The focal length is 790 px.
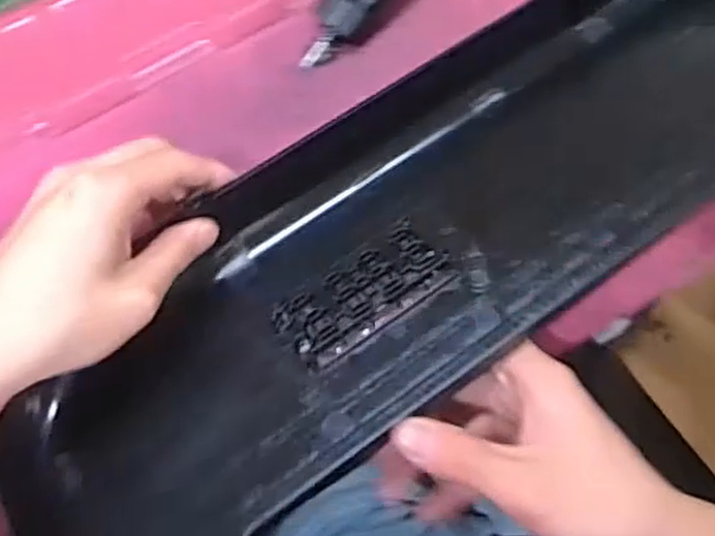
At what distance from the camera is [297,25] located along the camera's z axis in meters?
0.458

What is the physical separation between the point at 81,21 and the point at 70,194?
19.3cm

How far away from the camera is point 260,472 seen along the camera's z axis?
1.302 feet

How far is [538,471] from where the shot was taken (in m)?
0.325

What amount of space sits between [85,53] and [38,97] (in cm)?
3.6

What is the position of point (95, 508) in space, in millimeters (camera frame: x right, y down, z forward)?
(-109, 100, 358)

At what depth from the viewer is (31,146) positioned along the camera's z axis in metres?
0.457

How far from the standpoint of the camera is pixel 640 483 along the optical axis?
322 millimetres

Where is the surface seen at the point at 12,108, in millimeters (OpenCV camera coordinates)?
(-196, -93, 466)

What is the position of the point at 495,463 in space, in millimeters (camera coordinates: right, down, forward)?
(57, 78, 326)

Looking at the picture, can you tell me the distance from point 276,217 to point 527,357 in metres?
0.148

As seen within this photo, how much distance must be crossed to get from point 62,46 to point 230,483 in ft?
0.885

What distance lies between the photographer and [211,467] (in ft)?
1.282

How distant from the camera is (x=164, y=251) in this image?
1.192 ft

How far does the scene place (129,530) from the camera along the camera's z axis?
1.186ft

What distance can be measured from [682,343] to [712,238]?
381 millimetres

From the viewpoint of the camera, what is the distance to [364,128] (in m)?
0.431
